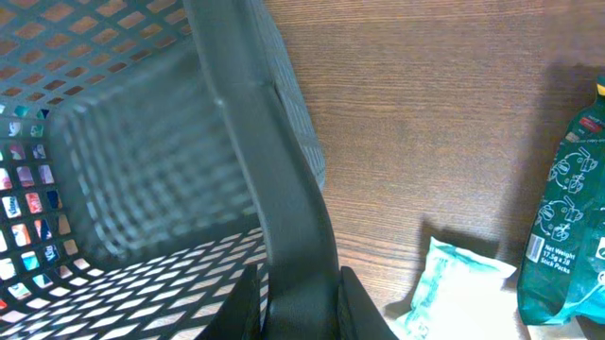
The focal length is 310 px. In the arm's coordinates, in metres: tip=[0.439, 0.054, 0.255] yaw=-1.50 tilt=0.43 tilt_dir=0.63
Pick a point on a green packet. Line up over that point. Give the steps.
Green packet: at (561, 280)
Spot straight below the gripper: (299, 281)
Error right in the picture ≈ 0.179 m
Error up in the picture ≈ -0.070 m
Picture right, in the arm's axes = (cos(yaw), sin(yaw)) = (cos(-1.50), sin(-1.50)) = (0.071, -0.997)
Picture up, in the arm's axes = (-sin(yaw), cos(yaw)) = (0.997, 0.071)
Move = error right × picture right + error up × picture up = 0.179 × (0.071, -0.997) + (-0.070) × (0.997, 0.071) = (-0.057, -0.183) m
Target = tip + move = (0.439, 0.054) + (-0.057, -0.183) = (0.382, -0.129) m
Distance to move = √((-0.057)² + (-0.183)²) = 0.192 m
Already lined up (within 0.02 m)? 0.192 ≥ 0.02, so no
